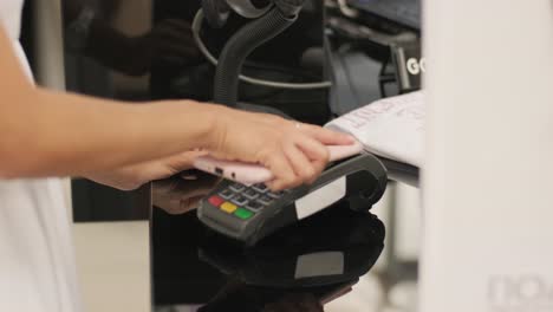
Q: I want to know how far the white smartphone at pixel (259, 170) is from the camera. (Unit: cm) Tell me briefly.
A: The white smartphone at pixel (259, 170) appears at a camera distance of 119.6 cm.
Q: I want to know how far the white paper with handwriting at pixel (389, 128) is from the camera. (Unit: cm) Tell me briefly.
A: The white paper with handwriting at pixel (389, 128) appears at a camera distance of 154.2 cm.
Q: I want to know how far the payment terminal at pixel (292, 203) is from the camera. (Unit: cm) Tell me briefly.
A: The payment terminal at pixel (292, 203) appears at a camera distance of 136.4 cm.
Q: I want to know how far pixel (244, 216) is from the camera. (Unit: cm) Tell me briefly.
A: Pixel (244, 216) appears at a camera distance of 134.7 cm.
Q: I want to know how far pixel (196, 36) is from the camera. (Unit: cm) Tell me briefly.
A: Pixel (196, 36) appears at a camera distance of 165.1 cm.
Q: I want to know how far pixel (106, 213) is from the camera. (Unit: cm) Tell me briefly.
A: Pixel (106, 213) appears at a camera distance of 161.0 cm.
